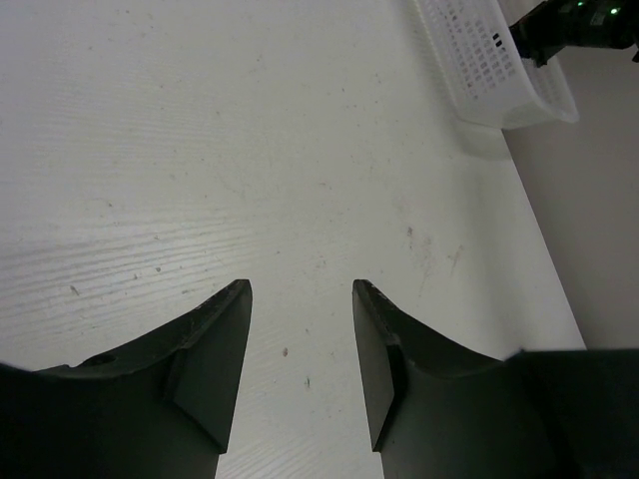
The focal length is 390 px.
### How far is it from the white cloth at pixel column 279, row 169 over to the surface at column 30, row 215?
White cloth not visible.

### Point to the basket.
column 479, row 60

